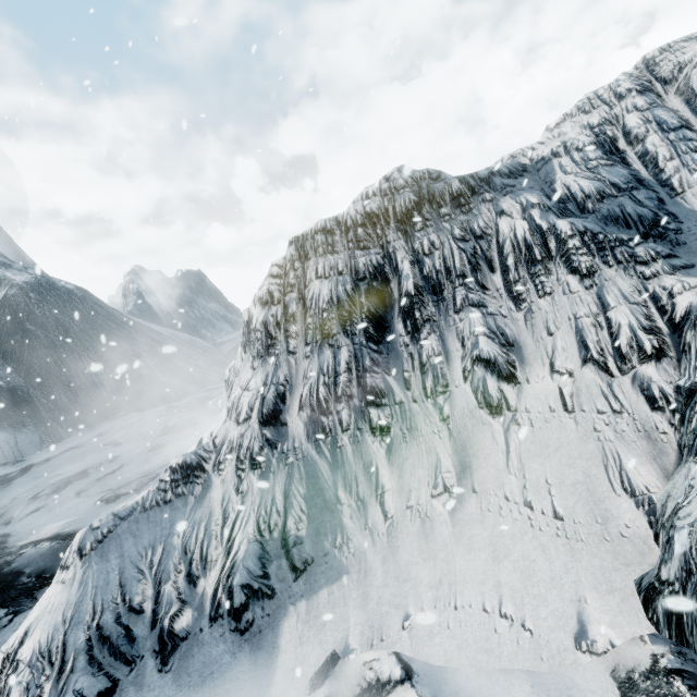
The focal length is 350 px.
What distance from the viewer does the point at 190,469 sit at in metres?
5.31

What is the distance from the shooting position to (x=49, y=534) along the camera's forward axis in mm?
7586

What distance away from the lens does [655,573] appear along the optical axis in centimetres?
276

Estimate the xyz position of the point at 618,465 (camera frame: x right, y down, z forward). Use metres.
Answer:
(2.76, 1.20, 3.56)

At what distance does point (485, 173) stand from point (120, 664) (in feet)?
29.4

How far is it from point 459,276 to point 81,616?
6.53 m

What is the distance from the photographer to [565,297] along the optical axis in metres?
4.84

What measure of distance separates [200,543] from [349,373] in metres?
3.00

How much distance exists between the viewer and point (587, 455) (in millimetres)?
3748

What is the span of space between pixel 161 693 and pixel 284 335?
4.63 m

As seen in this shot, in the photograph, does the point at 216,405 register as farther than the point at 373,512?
Yes

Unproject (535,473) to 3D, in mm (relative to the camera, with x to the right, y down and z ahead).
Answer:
(2077, 1387, 3875)

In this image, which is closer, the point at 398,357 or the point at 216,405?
the point at 398,357

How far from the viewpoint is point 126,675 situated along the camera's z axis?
3480 millimetres

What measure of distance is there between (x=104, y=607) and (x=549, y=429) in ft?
18.0

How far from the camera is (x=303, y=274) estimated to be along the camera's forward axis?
676cm

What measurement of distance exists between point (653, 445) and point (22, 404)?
2565cm

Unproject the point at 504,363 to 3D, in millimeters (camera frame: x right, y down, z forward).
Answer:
(2123, 200, 4734)

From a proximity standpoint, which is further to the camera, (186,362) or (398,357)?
(186,362)

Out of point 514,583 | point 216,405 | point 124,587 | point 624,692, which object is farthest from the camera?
point 216,405

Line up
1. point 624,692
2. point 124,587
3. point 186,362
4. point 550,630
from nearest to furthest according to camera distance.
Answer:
point 624,692 < point 550,630 < point 124,587 < point 186,362

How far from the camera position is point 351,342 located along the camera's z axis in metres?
5.70

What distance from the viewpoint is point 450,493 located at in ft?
13.4
